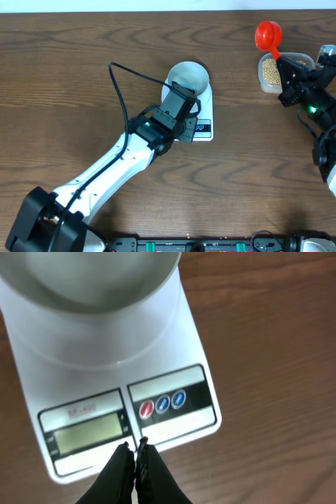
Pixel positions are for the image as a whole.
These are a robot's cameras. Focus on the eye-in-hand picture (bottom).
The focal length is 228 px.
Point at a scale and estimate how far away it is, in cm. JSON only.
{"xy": [108, 371], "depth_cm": 18.5}
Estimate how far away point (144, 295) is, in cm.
13.5
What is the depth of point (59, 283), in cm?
17.1
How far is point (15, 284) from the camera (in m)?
0.13
